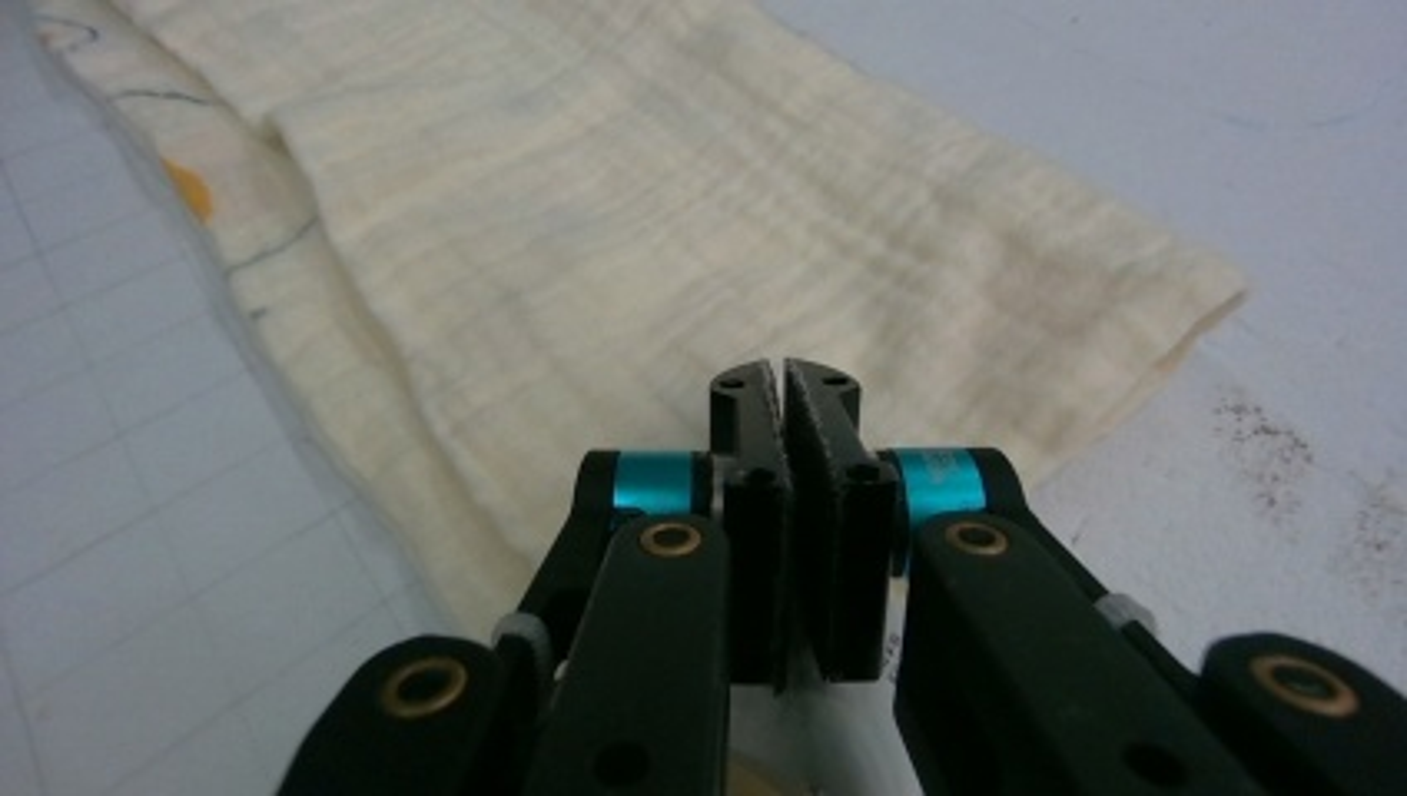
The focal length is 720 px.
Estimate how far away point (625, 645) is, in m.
0.06
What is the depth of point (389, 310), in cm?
15.1
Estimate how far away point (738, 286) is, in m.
0.16
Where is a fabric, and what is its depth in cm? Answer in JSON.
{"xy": [549, 207], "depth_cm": 16.9}
